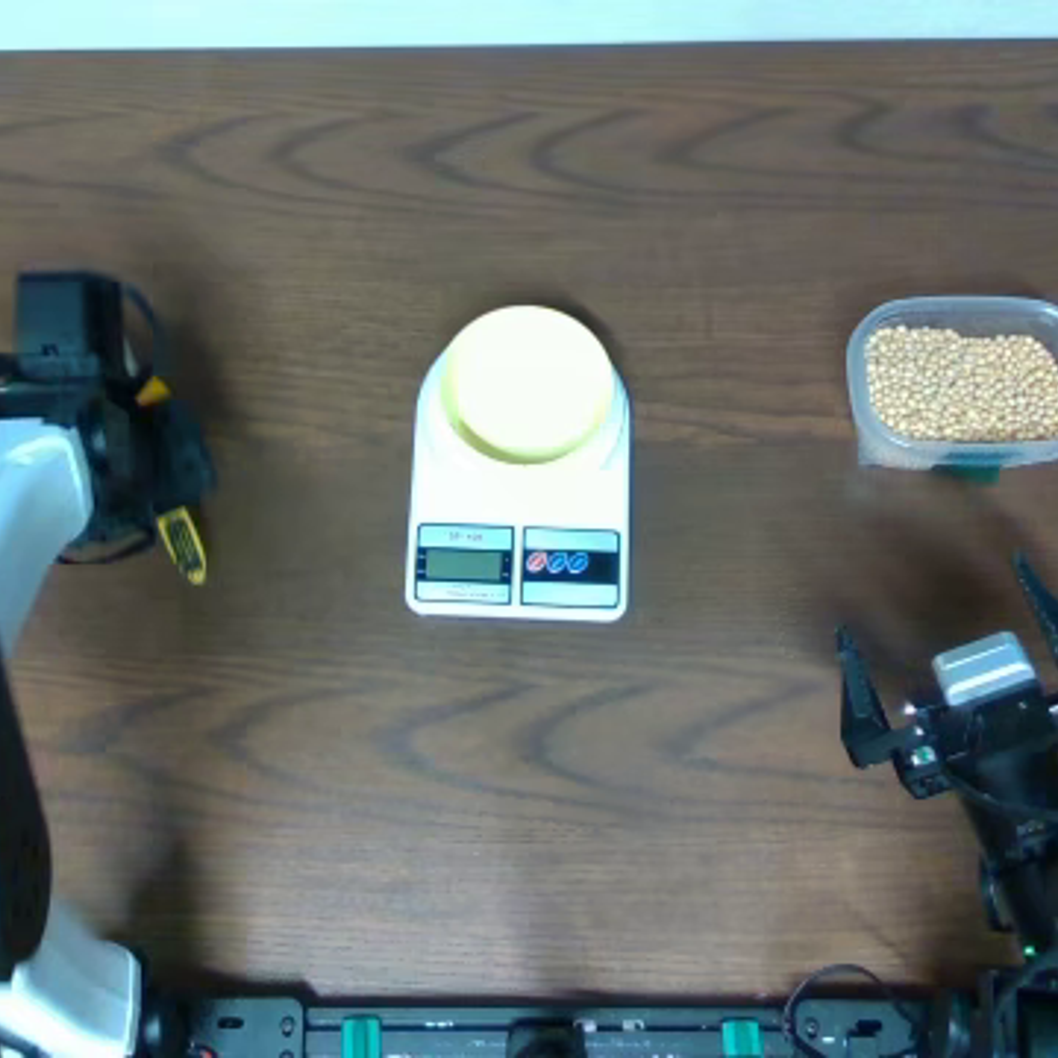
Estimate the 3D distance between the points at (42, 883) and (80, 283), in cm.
33.1
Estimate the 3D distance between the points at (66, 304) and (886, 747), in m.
0.494
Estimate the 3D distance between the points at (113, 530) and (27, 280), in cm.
18.4
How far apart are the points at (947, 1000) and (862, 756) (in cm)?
13.5
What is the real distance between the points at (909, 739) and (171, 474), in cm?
45.2
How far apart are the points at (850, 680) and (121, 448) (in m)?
0.413
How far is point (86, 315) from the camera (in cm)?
71.8
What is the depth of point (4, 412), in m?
0.639
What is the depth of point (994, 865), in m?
0.695
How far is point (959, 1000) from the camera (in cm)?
70.4
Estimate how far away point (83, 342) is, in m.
0.708
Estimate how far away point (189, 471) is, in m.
0.825
